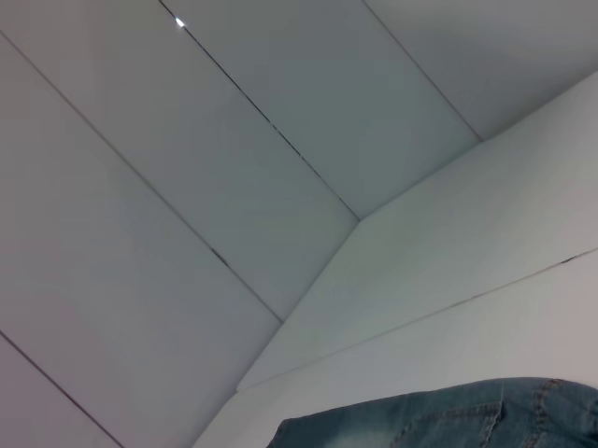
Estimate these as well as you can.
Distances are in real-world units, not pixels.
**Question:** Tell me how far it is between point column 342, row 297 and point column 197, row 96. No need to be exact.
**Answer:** about 57 centimeters

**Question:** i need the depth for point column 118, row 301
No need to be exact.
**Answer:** about 102 centimeters

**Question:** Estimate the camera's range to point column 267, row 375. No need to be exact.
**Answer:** about 98 centimeters

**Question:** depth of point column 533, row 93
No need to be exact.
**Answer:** about 106 centimeters

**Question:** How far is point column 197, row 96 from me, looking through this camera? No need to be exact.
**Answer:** about 127 centimeters

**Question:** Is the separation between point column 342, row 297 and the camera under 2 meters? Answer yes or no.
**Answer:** yes

